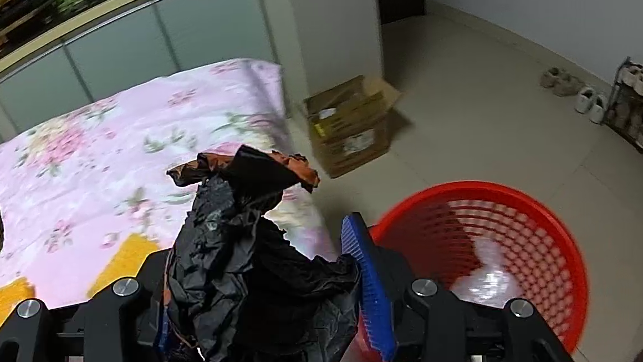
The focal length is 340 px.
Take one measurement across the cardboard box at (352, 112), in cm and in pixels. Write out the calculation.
Actual size ≈ 29.9 cm
Endpoints: (340, 84), (372, 159)
Size in pixels = √((372 - 340)² + (159 - 84)²) = 82 px
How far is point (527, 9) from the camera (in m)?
1.44
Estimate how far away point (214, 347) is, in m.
0.07
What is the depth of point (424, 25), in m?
2.06
